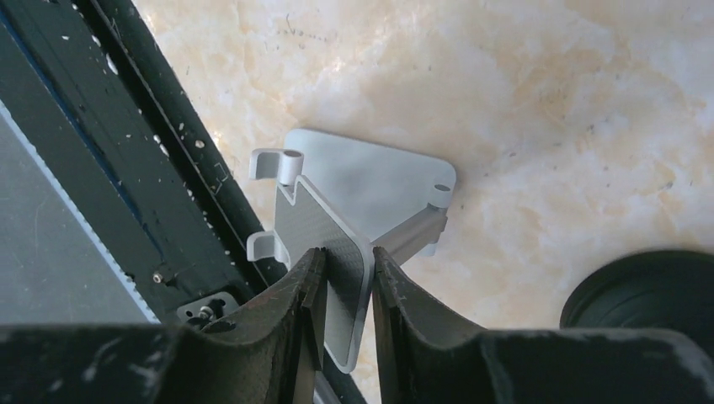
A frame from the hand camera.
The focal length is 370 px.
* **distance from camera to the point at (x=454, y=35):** 19.6 centimetres
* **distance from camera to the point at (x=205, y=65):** 24.1 centimetres
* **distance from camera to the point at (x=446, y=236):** 24.0 centimetres
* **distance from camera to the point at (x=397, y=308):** 8.5 centimetres
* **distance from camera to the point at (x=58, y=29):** 25.8 centimetres
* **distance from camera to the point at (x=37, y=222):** 33.7 centimetres
